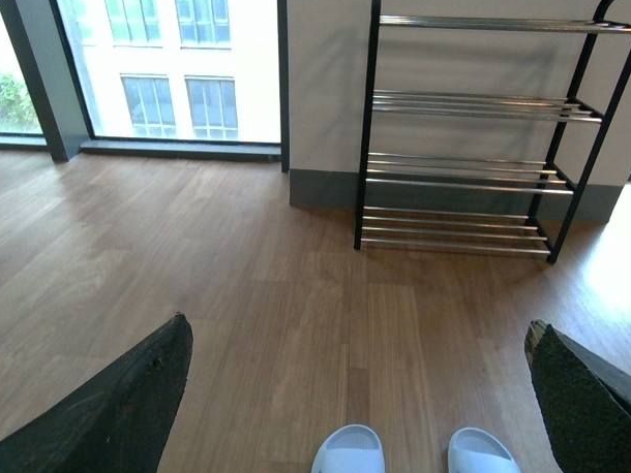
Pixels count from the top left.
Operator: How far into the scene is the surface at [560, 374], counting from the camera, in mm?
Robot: 84 millimetres
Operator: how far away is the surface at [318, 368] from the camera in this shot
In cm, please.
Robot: 73.2 centimetres
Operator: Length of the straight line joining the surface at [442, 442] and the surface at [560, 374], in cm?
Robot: 61.9 centimetres
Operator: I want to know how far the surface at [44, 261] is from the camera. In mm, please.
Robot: 1006 millimetres
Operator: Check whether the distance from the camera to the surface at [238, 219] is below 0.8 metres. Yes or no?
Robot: no
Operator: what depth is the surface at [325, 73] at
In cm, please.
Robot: 102.7 centimetres
